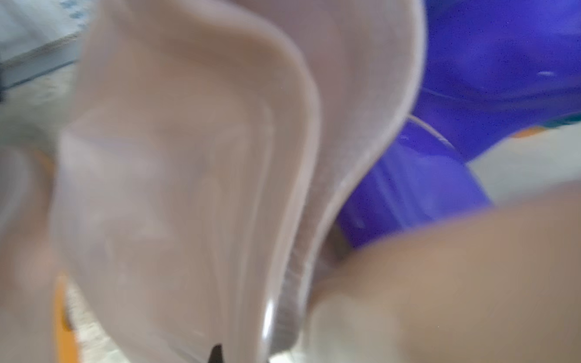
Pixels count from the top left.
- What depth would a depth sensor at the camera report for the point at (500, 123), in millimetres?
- That's 200 mm.
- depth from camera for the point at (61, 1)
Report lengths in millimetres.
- Approximately 270 mm.
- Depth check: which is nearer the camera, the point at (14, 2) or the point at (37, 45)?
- The point at (14, 2), I think.
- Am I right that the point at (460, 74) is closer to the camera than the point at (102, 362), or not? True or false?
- True.
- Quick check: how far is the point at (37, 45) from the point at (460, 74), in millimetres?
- Around 399 mm.
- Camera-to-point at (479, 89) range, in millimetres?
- Depth: 185 mm.
